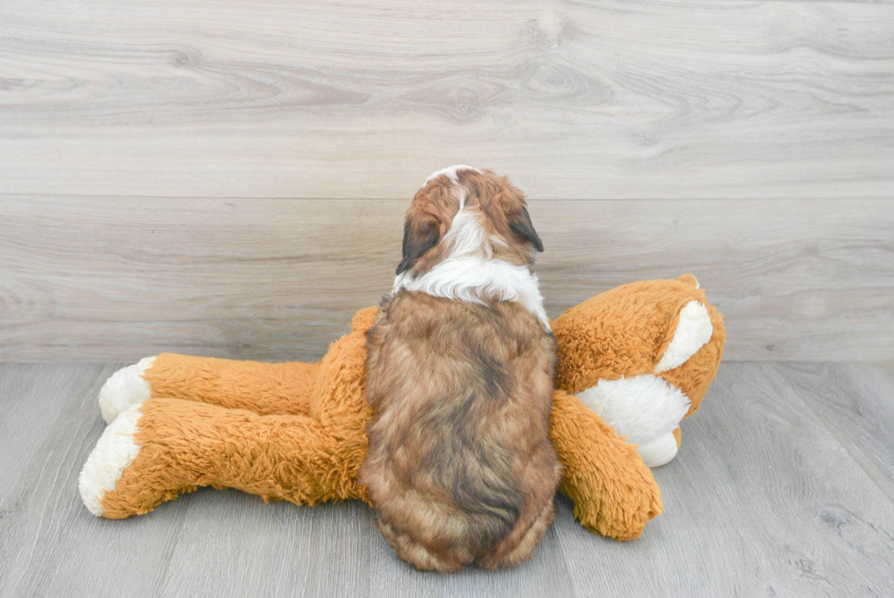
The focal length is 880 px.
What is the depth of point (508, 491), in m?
0.66
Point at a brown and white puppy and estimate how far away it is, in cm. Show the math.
Pixel: (463, 382)
Endpoints: (458, 569), (466, 166)
Size in pixels = sqrt((466 - 458)^2 + (569 - 166)^2) = 403 px
Physical size: about 31.2 cm
Distance from the camera = focal length * physical size / size in pixels = 880 * 31.2 / 403 = 68.1 cm
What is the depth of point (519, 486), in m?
0.66
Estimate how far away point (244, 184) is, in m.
0.86
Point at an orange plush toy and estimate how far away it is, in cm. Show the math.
Pixel: (330, 413)
Endpoints: (93, 449), (713, 376)
Size in pixels = sqrt((713 - 93)^2 + (449 - 376)^2) = 624 px
Physical size: about 52.5 cm
Distance from the camera = focal length * physical size / size in pixels = 880 * 52.5 / 624 = 74.0 cm
